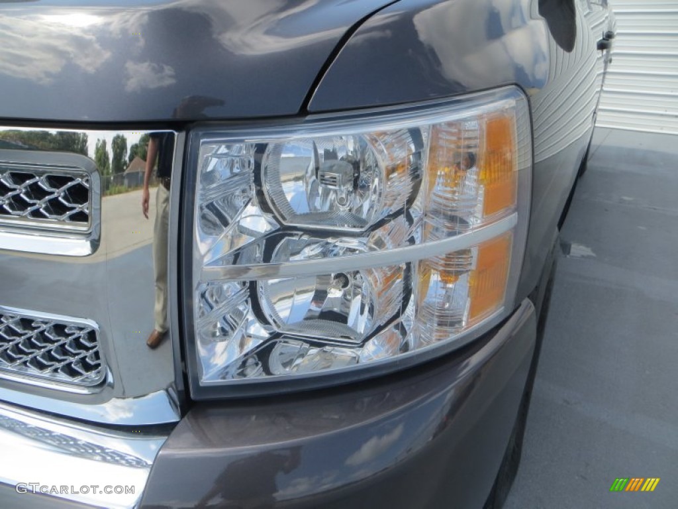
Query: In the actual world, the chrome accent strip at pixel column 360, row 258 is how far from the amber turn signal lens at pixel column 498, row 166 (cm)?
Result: Best guess: 22.1 centimeters.
